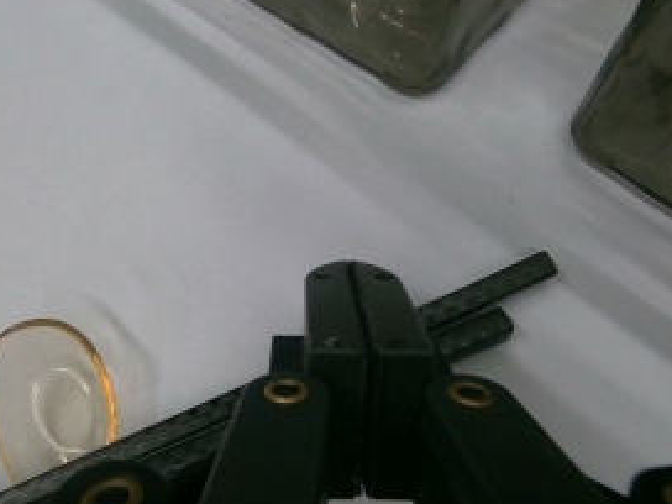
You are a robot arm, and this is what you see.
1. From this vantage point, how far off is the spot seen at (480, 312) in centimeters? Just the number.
12.4
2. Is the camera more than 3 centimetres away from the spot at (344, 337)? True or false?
true
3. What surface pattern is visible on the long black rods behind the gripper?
A checkered, woven-looking pattern
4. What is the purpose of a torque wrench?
A torque wrench is used to tighten a fastener to a specified torque.
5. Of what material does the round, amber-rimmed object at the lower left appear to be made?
Clear glass or transparent plastic
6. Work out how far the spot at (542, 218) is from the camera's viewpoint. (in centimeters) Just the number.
13.3
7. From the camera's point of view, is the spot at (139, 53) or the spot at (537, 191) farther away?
spot at (139, 53)
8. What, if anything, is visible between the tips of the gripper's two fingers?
Nothing; the tips appear closed together
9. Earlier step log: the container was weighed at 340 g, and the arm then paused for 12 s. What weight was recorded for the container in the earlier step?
340 g
